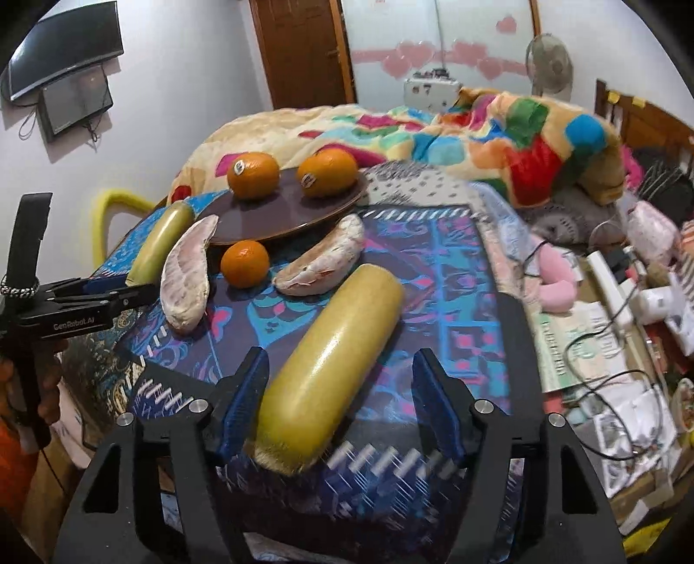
Report the point-to-point distance between the plate at (282,213) and pixel (418,72). (Unit: inches) Just the number.
Answer:
70
What's the depth of the plate at (282,213) in this frame, in inches? Just the number.
Answer:
11
What is the distance between the camera and pixel (509,162), in inches? Just the number.
Answer:
17
How far from the camera would you say pixel (379,78) is, in inches? Just the number.
Answer:
60
Distance, pixel (322,340) to pixel (509,162), in inches? Just the number.
Answer:
21
What depth would a depth sensor at the camera report for pixel (237,71), in inches? Just the number.
Answer:
69
